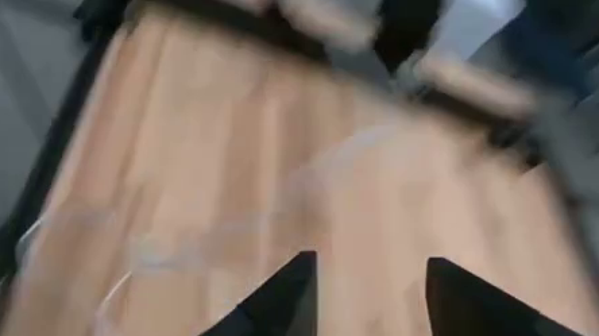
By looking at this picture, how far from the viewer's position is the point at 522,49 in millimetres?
1916

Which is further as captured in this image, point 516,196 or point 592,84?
point 592,84

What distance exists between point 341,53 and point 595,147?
2.807 m

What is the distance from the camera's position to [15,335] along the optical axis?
0.311m

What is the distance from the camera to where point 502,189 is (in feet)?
2.185

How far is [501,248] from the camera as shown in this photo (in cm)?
57.8

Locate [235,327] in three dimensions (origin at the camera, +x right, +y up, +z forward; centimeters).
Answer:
(-1.0, -2.5, 6.7)

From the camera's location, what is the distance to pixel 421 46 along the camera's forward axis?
2.037ft

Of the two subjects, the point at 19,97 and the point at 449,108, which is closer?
the point at 449,108

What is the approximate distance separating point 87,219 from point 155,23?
28.6 centimetres

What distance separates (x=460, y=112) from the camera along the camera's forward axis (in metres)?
0.725

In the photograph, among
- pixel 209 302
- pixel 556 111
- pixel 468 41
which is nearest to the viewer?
pixel 209 302

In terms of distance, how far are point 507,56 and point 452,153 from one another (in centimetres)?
159.2

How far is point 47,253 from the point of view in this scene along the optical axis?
1.159 feet

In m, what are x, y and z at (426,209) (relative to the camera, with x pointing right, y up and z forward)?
(0.169, -0.055, 0.565)

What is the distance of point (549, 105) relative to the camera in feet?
9.173

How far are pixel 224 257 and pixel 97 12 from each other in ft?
1.069
